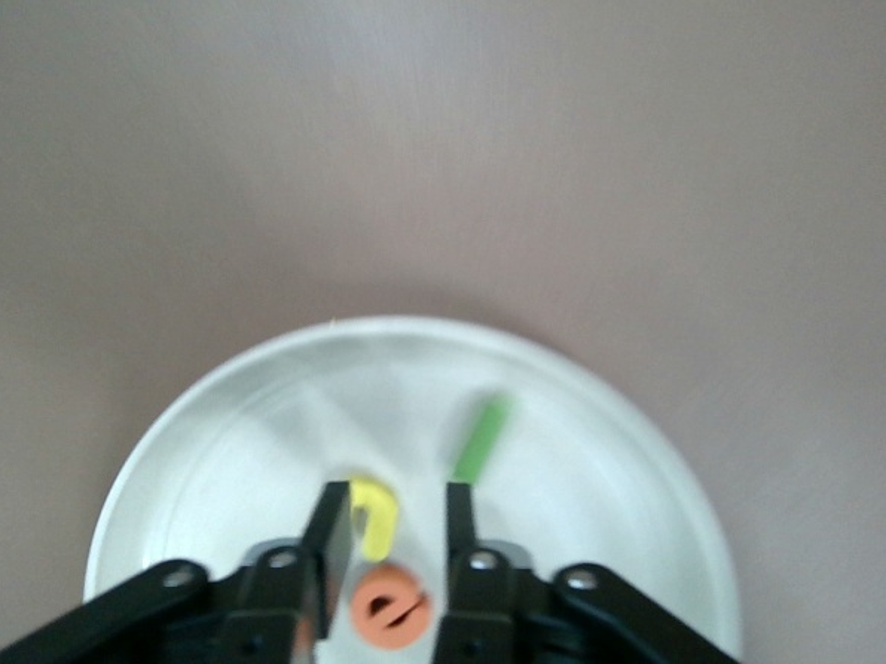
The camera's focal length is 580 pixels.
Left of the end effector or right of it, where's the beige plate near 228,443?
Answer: left
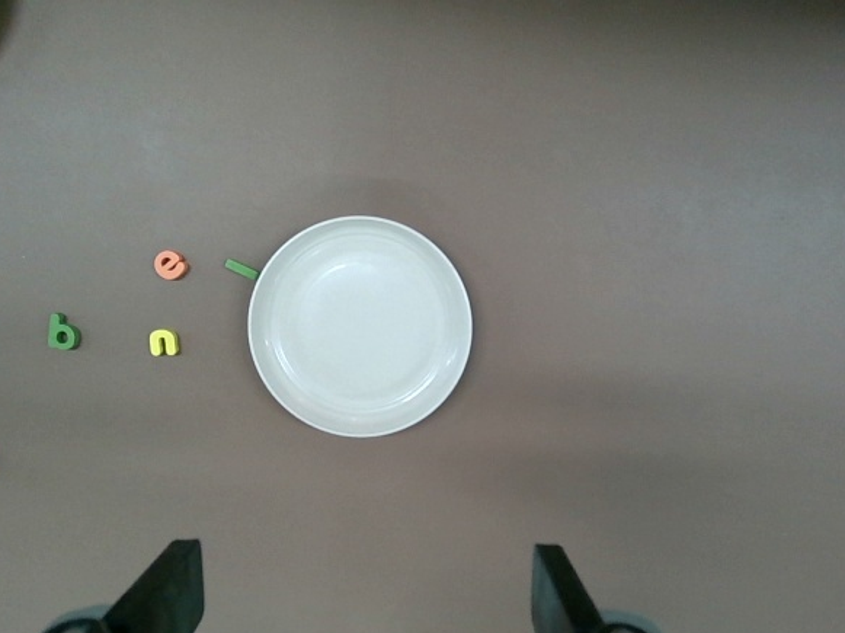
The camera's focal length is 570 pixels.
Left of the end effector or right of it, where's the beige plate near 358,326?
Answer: left
